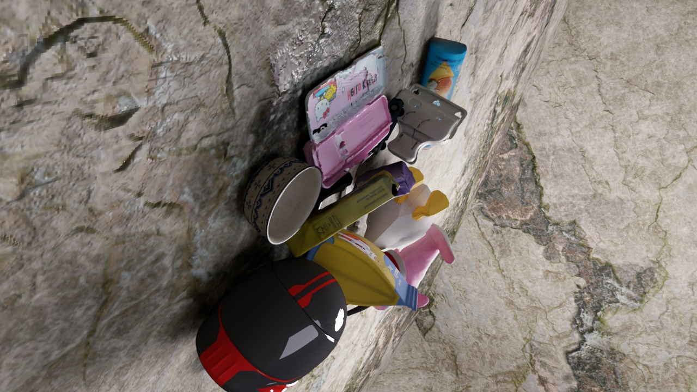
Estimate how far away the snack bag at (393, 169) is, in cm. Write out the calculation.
Edges: (354, 188), (411, 172)
Actual size ≈ 11.1 cm
Size in the image = √((411 - 354)² + (188 - 172)²) = 59 px
Focal length ≈ 500 px
Depth = focal length × actual size / size in the image = 500 × 11.1 / 59 = 94.1 cm
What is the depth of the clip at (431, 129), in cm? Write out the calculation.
Edges: (439, 94), (401, 160)
Actual size ≈ 14.0 cm
Size in the image = √((439 - 401)² + (160 - 94)²) = 76 px
Depth = focal length × actual size / size in the image = 500 × 14.0 / 76 = 92.1 cm
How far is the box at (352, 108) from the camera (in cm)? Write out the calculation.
Edges: (382, 46), (323, 187)
Actual size ≈ 22.5 cm
Size in the image = √((382 - 323)² + (187 - 46)²) = 153 px
Depth = focal length × actual size / size in the image = 500 × 22.5 / 153 = 73.5 cm
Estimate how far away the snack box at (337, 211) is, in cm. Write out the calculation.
Edges: (287, 247), (395, 180)
Actual size ≈ 19.3 cm
Size in the image = √((395 - 287)² + (247 - 180)²) = 127 px
Depth = focal length × actual size / size in the image = 500 × 19.3 / 127 = 76.0 cm
